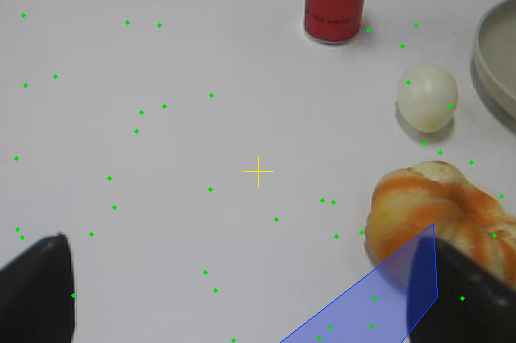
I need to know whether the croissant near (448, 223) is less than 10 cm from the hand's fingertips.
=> no
